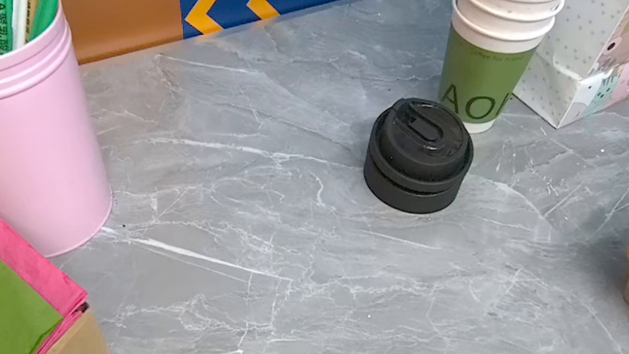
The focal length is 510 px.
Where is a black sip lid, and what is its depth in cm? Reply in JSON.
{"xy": [417, 159], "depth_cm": 42.1}
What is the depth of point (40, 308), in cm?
30.1
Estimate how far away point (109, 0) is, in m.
0.552
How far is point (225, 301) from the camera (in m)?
0.385
